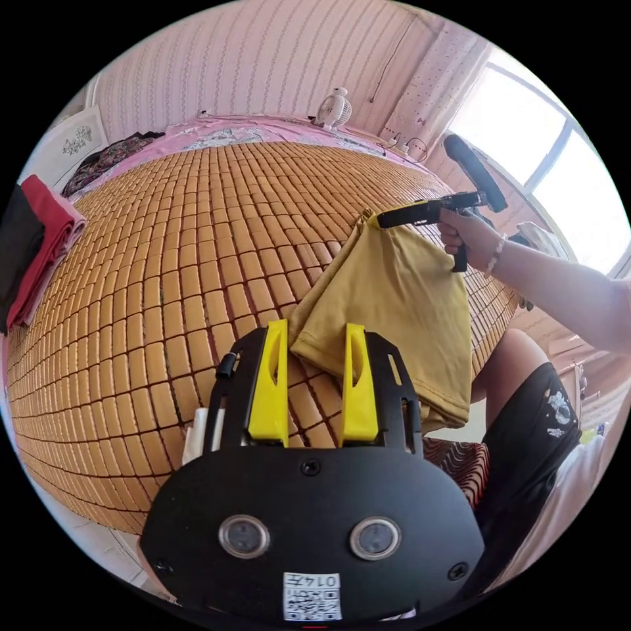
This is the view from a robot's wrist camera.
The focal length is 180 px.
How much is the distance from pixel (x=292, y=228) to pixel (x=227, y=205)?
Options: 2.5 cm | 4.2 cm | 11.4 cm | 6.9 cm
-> 11.4 cm
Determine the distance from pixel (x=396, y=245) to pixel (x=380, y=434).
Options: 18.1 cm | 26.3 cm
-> 26.3 cm
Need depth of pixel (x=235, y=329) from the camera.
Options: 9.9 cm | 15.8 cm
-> 15.8 cm
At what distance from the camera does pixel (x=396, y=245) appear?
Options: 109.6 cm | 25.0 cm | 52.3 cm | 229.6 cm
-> 25.0 cm
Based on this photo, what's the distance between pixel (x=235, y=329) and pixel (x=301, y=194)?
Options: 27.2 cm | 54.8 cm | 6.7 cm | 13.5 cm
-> 27.2 cm
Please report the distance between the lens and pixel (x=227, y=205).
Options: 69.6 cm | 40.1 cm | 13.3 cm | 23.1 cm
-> 23.1 cm
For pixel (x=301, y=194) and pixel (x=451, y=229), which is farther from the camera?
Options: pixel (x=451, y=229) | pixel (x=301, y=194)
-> pixel (x=301, y=194)
